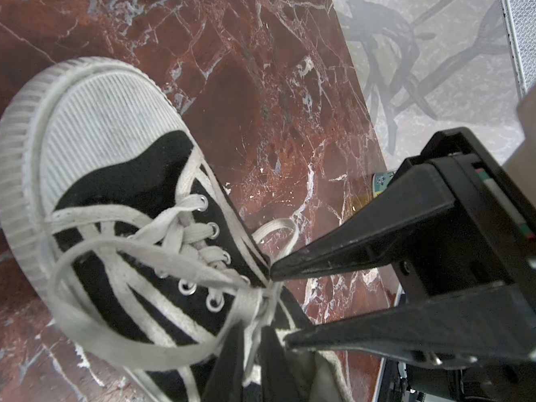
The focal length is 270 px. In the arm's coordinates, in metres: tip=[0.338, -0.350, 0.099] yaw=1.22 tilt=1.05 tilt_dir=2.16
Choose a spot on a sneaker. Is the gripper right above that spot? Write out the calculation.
Sneaker: at (77, 148)
Going straight down, the gripper lands at: (194, 332)
Gap right in the image: about -0.051 m
Gap up in the image: about 0.067 m
Image right, in the arm's axes = (cos(yaw), sin(yaw)) = (cos(1.22), sin(1.22)) = (0.344, 0.939)
Image up, in the arm's axes = (-sin(yaw), cos(yaw)) = (-0.939, 0.344)
Move = gap right * image right + gap up * image up = -0.051 * (0.344, 0.939) + 0.067 * (-0.939, 0.344) = (-0.080, -0.025) m
New position = tip + move = (0.338, -0.350) + (-0.080, -0.025) = (0.258, -0.375) m
Length of the move = sqrt((-0.080)^2 + (-0.025)^2) = 0.084 m
Lined up (within 0.02 m)? 0.084 >= 0.02, so no
